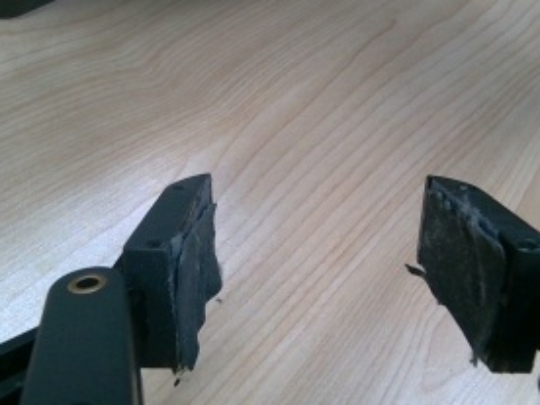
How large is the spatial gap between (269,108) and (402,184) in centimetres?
7.1

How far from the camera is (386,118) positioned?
212 millimetres

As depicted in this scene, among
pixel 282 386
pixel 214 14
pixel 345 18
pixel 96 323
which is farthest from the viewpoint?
pixel 345 18

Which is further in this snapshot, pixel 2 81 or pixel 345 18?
pixel 345 18

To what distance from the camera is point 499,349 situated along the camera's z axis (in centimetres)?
7.8

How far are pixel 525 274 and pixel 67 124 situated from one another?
0.528 ft

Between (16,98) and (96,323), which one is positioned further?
(16,98)

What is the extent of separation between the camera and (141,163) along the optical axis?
16.8cm

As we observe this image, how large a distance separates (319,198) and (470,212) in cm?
10.0

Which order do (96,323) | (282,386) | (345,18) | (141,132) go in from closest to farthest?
(96,323) → (282,386) → (141,132) → (345,18)

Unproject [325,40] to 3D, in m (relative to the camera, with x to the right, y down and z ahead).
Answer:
(0.029, -0.086, 0.222)

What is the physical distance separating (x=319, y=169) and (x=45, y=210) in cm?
11.0

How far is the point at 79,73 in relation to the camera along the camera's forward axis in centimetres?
17.6

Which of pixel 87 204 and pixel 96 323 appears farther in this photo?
pixel 87 204

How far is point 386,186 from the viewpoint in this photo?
195 mm

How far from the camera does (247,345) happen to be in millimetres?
151

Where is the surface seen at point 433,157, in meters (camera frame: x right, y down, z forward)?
(0.081, -0.022, 0.210)

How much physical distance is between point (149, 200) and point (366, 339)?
3.92 inches

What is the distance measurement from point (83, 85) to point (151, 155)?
0.138 ft

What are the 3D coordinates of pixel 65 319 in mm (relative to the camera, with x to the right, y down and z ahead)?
(-30, 17, 62)

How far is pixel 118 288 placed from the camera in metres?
0.069

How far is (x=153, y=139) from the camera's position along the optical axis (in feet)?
0.568

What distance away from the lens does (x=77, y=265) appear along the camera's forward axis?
147 mm
